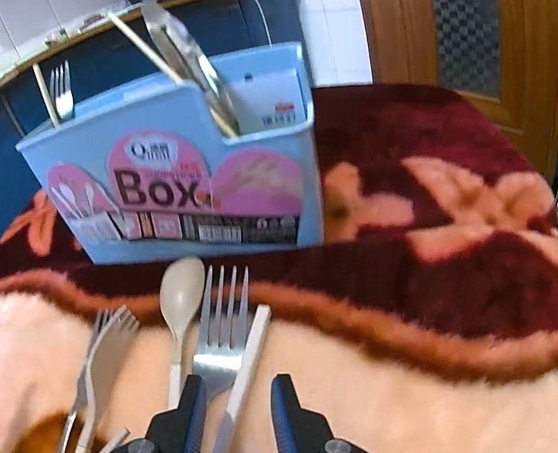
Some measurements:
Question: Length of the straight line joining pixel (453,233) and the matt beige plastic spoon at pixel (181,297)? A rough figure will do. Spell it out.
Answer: Seventeen centimetres

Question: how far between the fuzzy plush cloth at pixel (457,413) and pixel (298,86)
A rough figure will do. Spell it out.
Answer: Twenty centimetres

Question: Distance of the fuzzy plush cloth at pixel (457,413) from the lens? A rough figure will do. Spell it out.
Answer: Eleven centimetres

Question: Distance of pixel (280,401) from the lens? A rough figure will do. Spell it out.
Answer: Ten centimetres

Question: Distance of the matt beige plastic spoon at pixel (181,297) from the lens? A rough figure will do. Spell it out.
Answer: Eighteen centimetres

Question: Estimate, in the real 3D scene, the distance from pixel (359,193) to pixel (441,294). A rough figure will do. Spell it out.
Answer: Eleven centimetres

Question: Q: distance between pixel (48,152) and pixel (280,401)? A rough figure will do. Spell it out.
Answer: Twenty centimetres

